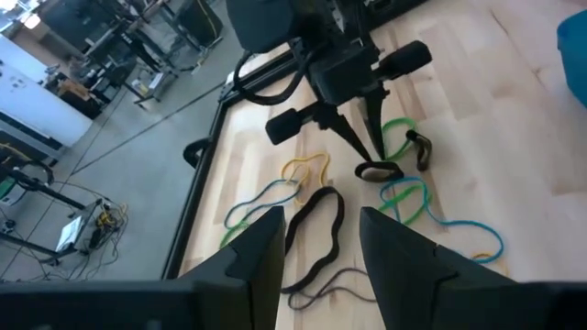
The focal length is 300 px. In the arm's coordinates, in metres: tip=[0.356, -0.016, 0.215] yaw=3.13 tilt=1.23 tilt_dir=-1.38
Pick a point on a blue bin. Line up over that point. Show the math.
Blue bin: at (571, 31)
Going straight down, the gripper lands: below the picture
Gap right in the picture ≈ 0.208 m
Gap up in the picture ≈ 0.216 m
Picture right, in the arm's axes = (cos(yaw), sin(yaw)) = (cos(3.13), sin(3.13)) = (-1.000, 0.012)
Picture up, in the arm's axes = (-sin(yaw), cos(yaw)) = (-0.012, -1.000)
Move = gap right × picture right + gap up × picture up = 0.208 × (-1.000, 0.012) + 0.216 × (-0.012, -1.000) = (-0.211, -0.214) m
New position = tip + move = (0.356, -0.016) + (-0.211, -0.214) = (0.145, -0.230) m
Distance to move = √((-0.211)² + (-0.214)²) = 0.301 m
Lined up already (within 0.02 m)? 0.301 ≥ 0.02, so no
